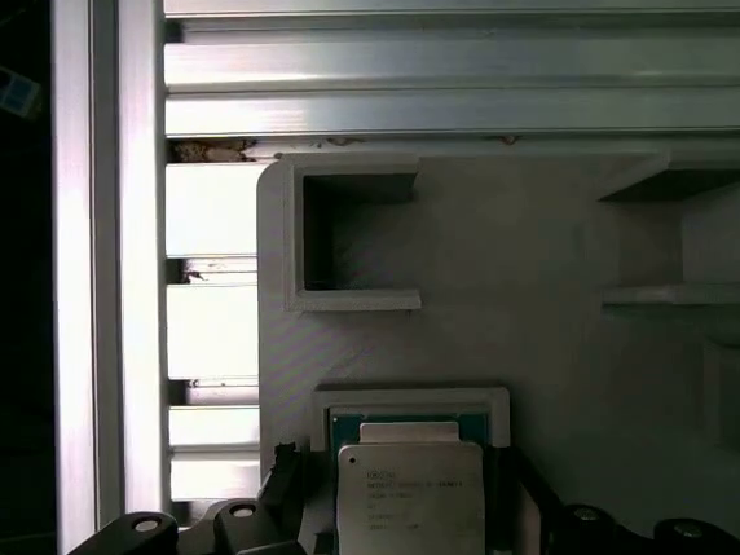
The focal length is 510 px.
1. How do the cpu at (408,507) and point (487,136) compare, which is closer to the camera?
cpu at (408,507)
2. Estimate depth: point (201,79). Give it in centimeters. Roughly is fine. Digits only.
17
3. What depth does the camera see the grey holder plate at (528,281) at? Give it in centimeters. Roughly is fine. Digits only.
16
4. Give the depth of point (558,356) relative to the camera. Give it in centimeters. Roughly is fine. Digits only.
16
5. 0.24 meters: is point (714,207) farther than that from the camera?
Nope
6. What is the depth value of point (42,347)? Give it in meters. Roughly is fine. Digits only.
0.97
